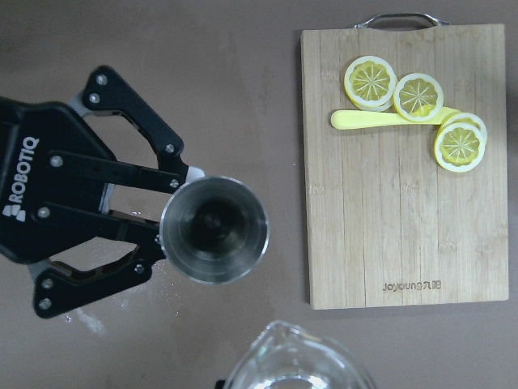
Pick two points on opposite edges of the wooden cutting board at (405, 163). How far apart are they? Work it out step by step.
Actual size ~ 32.0 cm
Edges: (402, 31), (410, 304)
Size in pixels = sqrt((410 - 402)**2 + (304 - 31)**2) = 273 px
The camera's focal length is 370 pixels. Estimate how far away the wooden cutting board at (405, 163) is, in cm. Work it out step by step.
Distance = focal length * actual size / size in pixels = 370 * 32.0 / 273 = 43.4 cm
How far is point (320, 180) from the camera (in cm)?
43.9
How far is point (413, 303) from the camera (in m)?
0.447
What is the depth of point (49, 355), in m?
0.458
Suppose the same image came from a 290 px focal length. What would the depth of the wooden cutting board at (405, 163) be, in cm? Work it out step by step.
Distance = focal length * actual size / size in pixels = 290 * 32.0 / 273 = 34.0 cm
